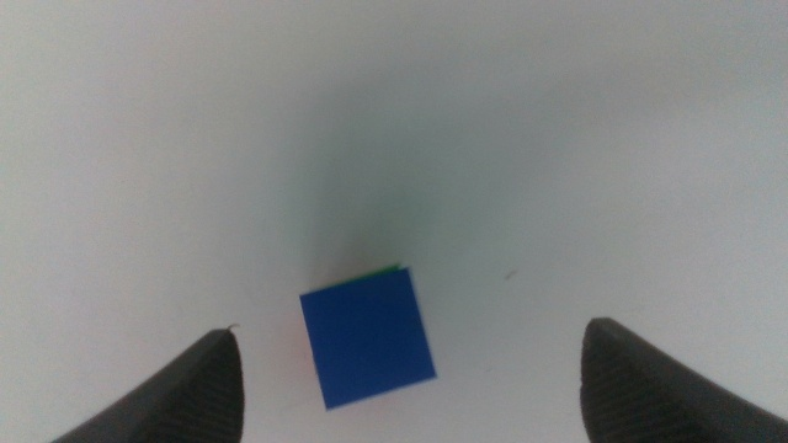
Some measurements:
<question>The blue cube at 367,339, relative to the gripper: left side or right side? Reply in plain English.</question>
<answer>Left.</answer>
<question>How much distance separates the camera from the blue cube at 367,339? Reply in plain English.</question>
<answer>It's roughly 9.6 in from the lens.</answer>
